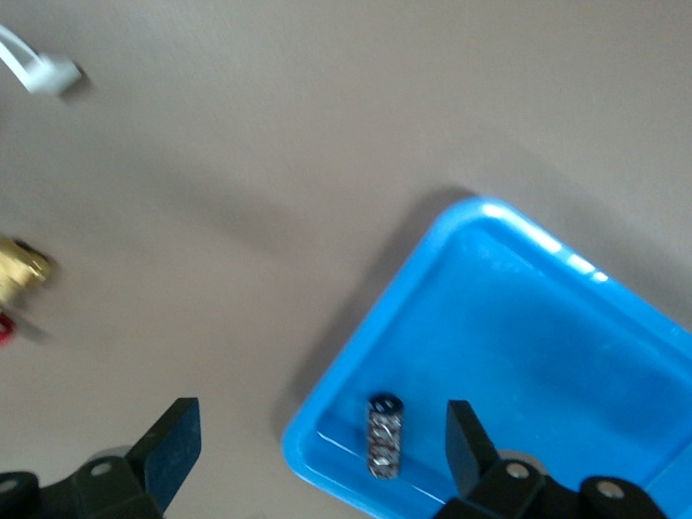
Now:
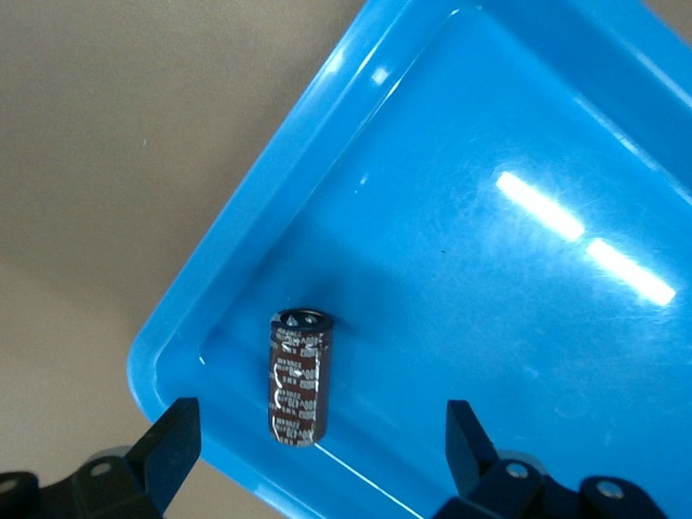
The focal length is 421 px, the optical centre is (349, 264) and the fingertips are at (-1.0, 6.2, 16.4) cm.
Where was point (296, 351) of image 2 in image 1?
[384, 423]
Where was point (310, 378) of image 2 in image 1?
[393, 438]
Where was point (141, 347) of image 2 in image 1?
[290, 433]
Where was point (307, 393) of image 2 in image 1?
[392, 447]
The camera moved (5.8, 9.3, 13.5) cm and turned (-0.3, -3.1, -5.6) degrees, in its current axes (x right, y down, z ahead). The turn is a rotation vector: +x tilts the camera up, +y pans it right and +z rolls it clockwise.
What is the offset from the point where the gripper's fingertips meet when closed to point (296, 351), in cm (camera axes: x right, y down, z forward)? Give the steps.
Same point in image 1: (384, 423)
Lens distortion: small
With the camera's turn undone = (384, 423) rotated by (0.3, 3.1, 5.6) degrees = (391, 425)
Parallax in x = 391 - 296 = 95 px
Pixels from centre = 391 - 349 = 42 px
Depth = (focal length · move right - pixels from centre · move ahead) / parallax = (421 · 5.8 - 42 · 13.5) / 95 = (2441.8 - 567) / 95 = 1874.8 / 95 = 19.7 cm
Right of the camera = (x - centre x) · depth / focal length = (296 - 349) · 19.7 / 421 = -2.5 cm
Down from the camera = (y - centre y) · depth / focal length = (351 - 264) · 19.7 / 421 = 4.1 cm
From the fingertips = (right, down, depth) - fingertips = (-2.5, 4.1, 19.7) - (-1.0, 6.2, 16.4) = (-1.5, -2.1, 3.3) cm
Is that point where the fingertips would close? no
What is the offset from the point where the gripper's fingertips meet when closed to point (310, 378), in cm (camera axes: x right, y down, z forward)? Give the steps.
Same point in image 1: (393, 438)
Lens distortion: small
With the camera's turn undone = (393, 438) rotated by (0.3, 3.1, 5.6) degrees = (399, 441)
Parallax in x = 399 - 310 = 89 px
Pixels from centre = 399 - 349 = 50 px
Depth = (focal length · move right - pixels from centre · move ahead) / parallax = (421 · 5.8 - 50 · 13.5) / 89 = (2441.8 - 675) / 89 = 1766.8 / 89 = 19.9 cm
Right of the camera = (x - centre x) · depth / focal length = (310 - 349) · 19.9 / 421 = -1.8 cm
Down from the camera = (y - centre y) · depth / focal length = (378 - 264) · 19.9 / 421 = 5.4 cm
From the fingertips = (right, down, depth) - fingertips = (-1.8, 5.4, 19.9) - (-1.0, 6.2, 16.4) = (-0.8, -0.8, 3.5) cm
Is that point where the fingertips would close? no
